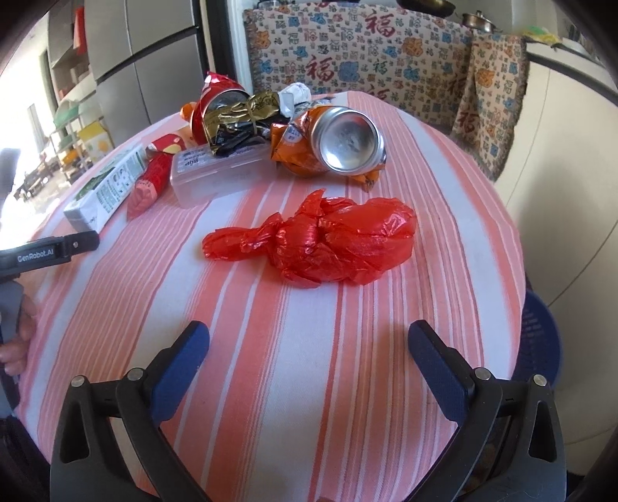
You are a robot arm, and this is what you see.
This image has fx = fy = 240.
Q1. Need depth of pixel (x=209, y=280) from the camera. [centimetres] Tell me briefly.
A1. It's about 13.8 cm away.

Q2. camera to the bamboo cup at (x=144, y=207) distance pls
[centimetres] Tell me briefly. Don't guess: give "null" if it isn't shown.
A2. null

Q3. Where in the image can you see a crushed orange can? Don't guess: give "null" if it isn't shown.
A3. (x=331, y=142)

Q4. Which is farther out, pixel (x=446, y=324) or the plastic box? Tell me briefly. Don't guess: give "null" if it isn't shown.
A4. That's the plastic box.

